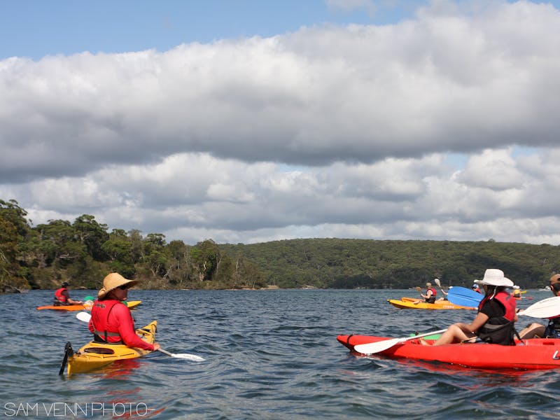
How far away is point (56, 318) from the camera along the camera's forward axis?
21062 mm

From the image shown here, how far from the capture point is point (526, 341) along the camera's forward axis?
35.0ft

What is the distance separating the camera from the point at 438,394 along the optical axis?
8.11 metres

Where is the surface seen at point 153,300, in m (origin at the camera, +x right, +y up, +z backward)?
(-10.55, -7.57, -45.53)

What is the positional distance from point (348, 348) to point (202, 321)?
1016 cm

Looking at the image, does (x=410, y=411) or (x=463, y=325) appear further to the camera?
(x=463, y=325)

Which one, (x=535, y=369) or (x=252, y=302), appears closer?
(x=535, y=369)

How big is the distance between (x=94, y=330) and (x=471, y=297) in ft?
60.4

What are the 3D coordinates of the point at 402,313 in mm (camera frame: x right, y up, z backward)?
(5788, -4926, -25844)

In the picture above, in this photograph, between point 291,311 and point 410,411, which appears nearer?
point 410,411

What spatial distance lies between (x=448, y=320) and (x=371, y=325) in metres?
4.05

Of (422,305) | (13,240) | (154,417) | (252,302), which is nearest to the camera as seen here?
(154,417)

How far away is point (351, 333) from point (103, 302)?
8.96 m

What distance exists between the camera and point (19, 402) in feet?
25.0

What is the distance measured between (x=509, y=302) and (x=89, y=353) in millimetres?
7654

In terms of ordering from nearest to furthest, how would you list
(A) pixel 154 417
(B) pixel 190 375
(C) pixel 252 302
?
1. (A) pixel 154 417
2. (B) pixel 190 375
3. (C) pixel 252 302

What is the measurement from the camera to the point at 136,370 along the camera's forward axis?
952 centimetres

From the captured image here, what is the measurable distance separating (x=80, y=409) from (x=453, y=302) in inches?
778

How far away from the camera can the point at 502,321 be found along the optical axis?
10.2 meters

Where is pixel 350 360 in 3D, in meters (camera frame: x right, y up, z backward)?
(1.42, -3.05, -11.03)

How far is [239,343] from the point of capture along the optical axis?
46.1 feet

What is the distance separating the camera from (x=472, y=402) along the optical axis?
754 cm

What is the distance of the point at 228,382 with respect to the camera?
911 centimetres
